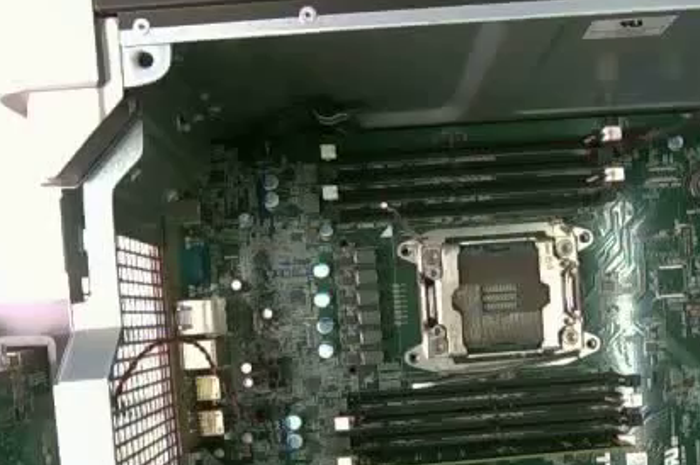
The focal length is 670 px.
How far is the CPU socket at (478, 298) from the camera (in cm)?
34.5
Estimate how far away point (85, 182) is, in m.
0.213
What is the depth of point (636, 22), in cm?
23.5
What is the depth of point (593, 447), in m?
0.347
